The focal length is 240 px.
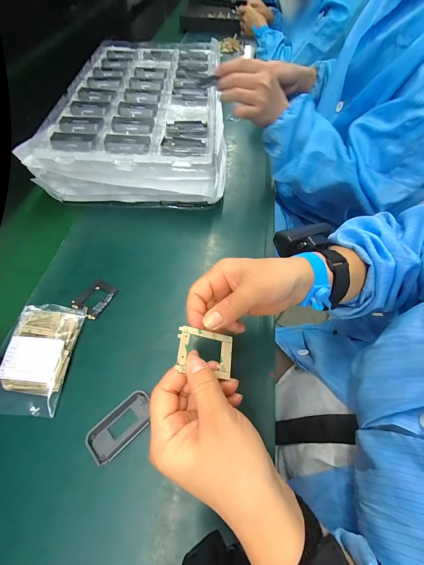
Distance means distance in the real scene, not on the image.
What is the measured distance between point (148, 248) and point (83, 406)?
24.4 centimetres

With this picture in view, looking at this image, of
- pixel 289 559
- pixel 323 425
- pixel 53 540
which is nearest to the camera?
pixel 289 559

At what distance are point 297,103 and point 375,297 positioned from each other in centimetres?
33.7

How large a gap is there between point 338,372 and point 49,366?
1.264ft

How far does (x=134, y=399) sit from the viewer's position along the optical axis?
28.9 cm

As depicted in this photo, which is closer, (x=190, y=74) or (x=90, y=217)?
(x=90, y=217)

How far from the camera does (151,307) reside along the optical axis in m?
0.358

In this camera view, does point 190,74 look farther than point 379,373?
Yes

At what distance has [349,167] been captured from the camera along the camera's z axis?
0.388 meters

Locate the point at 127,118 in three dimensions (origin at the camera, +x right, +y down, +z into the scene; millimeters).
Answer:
(-159, -309, 459)

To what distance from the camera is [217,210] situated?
18.15 inches

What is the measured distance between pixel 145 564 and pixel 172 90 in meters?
0.738

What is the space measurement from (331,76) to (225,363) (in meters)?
0.739

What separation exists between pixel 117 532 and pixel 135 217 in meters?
0.423

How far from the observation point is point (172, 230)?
1.441ft

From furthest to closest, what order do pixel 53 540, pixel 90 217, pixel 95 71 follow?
pixel 95 71 > pixel 90 217 > pixel 53 540

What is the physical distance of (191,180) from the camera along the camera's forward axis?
16.30 inches

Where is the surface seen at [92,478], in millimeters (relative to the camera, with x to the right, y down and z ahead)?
(-123, 200, 249)

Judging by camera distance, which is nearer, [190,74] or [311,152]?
[311,152]

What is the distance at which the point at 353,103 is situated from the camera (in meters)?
0.430

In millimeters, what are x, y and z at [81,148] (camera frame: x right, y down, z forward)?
(-216, -221, 402)

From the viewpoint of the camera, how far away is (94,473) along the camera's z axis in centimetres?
25.1

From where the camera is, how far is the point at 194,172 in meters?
0.404
